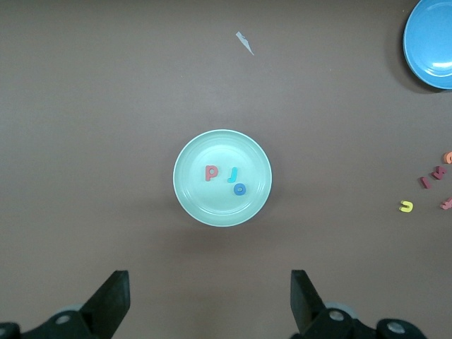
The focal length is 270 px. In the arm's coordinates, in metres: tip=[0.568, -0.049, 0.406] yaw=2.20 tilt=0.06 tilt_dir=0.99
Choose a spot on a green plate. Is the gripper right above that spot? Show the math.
Green plate: pixel (222, 174)
Spot straight below the gripper: (219, 174)
Error right in the picture ~ 0.006 m
Error up in the picture ~ -0.002 m
Picture right, in the arm's axes = (cos(yaw), sin(yaw)) = (cos(2.20), sin(2.20)) = (-0.589, 0.808)
Picture up, in the arm's axes = (-sin(yaw), cos(yaw)) = (-0.808, -0.589)
Move = error right * picture right + error up * picture up = 0.006 * (-0.589, 0.808) + (-0.002) * (-0.808, -0.589) = (-0.002, 0.006) m
Goal = tip + move = (0.568, -0.049) + (-0.002, 0.006) = (0.566, -0.043) m
Distance to move = sqrt((-0.002)**2 + 0.006**2) = 0.006 m
Lined up (within 0.02 m)? 0.006 < 0.02, so yes
